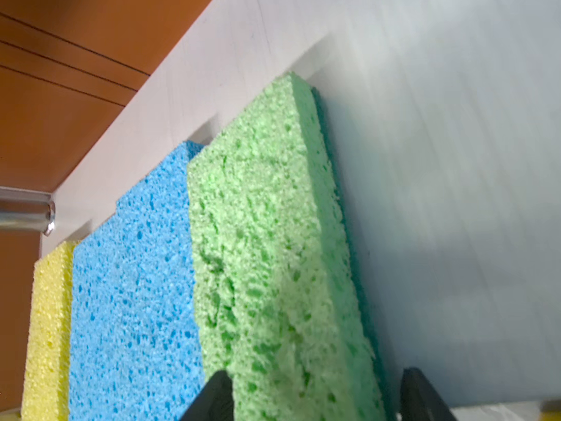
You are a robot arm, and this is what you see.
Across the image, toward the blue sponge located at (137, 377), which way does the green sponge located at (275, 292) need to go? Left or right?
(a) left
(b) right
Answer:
(a)
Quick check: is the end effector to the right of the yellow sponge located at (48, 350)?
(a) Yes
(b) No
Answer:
(a)
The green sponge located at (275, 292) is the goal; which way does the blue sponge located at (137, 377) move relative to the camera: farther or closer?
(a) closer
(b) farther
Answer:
(a)
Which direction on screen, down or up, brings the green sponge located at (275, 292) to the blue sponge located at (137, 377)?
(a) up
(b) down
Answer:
(b)
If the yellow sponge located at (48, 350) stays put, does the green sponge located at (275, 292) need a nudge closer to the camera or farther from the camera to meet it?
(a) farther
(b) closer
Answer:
(a)
